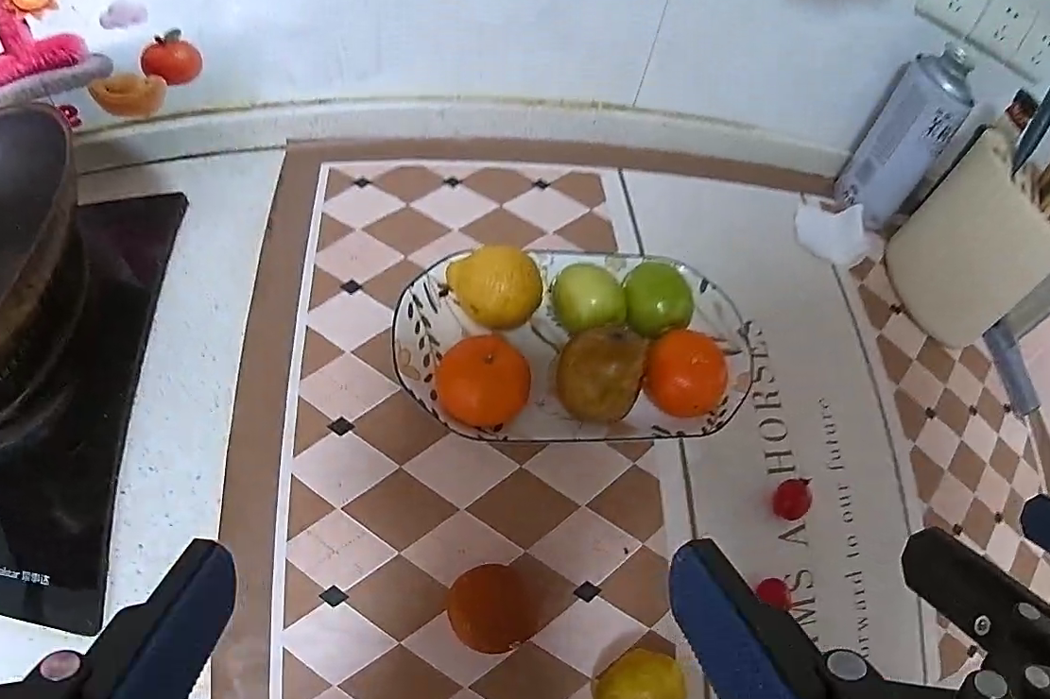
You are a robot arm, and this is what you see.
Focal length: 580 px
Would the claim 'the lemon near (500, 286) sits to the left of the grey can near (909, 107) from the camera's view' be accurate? yes
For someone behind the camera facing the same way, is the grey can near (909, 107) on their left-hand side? no
